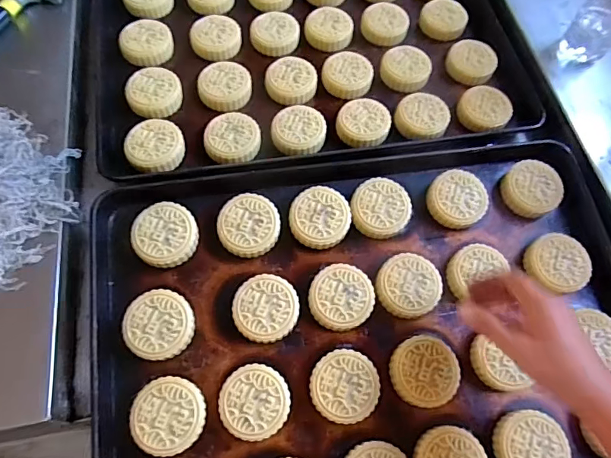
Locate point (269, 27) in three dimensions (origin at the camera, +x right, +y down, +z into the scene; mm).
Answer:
(-53, -298, 683)

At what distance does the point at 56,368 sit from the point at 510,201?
54.5 cm

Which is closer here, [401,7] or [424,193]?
[424,193]

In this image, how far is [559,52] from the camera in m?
0.672

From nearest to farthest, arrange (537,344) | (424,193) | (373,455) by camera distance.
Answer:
(537,344), (373,455), (424,193)

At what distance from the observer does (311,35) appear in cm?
69.3

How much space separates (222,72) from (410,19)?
1.033 feet

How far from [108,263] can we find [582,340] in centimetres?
47.7

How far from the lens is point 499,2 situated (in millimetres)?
715

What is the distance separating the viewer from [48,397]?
1.424 feet

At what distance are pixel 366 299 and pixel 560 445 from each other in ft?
0.804

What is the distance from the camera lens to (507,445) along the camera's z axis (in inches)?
18.70

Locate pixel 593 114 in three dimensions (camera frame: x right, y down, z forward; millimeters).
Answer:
(394, -157, 627)

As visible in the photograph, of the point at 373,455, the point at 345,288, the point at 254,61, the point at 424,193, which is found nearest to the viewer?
the point at 373,455

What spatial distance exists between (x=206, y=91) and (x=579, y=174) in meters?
0.500

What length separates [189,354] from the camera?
50.3 cm

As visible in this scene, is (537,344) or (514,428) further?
(514,428)

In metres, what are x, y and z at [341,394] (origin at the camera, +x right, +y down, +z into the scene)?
(0.037, 0.170, 0.476)

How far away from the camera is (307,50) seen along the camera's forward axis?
2.312 ft

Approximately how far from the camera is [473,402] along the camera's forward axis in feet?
1.660

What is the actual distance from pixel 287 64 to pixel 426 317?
39.3 cm

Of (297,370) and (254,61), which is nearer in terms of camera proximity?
(297,370)

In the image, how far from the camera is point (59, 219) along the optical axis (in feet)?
1.698
